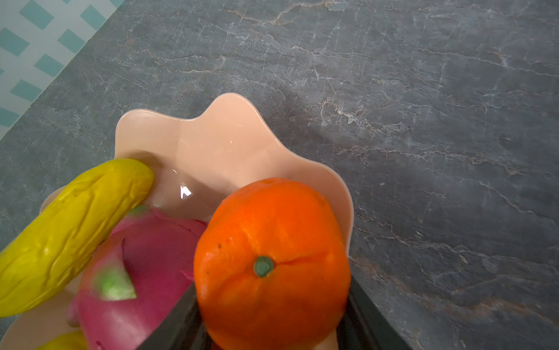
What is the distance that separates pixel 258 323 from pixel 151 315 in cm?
6.3

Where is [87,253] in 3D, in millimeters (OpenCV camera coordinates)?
(-137, 59, 143)

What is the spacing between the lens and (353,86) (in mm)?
201

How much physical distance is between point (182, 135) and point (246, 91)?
93mm

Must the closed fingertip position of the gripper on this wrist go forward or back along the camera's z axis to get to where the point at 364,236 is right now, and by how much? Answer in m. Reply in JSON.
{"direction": "forward", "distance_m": 0.069}

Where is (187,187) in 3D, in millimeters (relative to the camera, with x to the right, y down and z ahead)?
(-86, 19, 194)

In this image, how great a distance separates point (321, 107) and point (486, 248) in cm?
16.7

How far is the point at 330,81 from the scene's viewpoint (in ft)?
0.686

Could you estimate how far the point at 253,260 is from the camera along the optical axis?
7.1 centimetres

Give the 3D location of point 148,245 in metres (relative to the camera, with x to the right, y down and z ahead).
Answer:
(-0.076, 0.044, 0.118)

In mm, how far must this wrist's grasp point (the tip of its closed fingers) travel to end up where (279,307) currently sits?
26

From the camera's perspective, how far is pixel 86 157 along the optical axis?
264 millimetres

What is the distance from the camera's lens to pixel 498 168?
0.155 meters

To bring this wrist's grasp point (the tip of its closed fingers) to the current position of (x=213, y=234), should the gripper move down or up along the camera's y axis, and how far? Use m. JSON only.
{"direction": "up", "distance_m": 0.026}

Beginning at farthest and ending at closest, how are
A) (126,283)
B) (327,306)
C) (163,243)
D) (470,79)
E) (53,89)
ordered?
(53,89)
(470,79)
(163,243)
(126,283)
(327,306)

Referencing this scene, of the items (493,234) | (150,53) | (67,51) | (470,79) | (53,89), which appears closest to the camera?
(493,234)

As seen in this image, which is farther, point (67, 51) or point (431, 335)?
point (67, 51)

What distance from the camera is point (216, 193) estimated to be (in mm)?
188

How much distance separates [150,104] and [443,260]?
0.347 meters

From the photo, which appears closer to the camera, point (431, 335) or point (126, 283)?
point (126, 283)

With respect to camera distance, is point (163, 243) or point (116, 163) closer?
point (163, 243)

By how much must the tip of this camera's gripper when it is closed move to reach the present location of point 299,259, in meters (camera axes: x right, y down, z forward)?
(0.010, -0.019, -0.022)

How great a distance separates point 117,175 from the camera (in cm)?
15.2

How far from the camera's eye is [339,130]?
19.2 centimetres

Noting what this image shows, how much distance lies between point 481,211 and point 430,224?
0.037 m

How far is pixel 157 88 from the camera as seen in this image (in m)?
0.268

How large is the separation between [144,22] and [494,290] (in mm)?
500
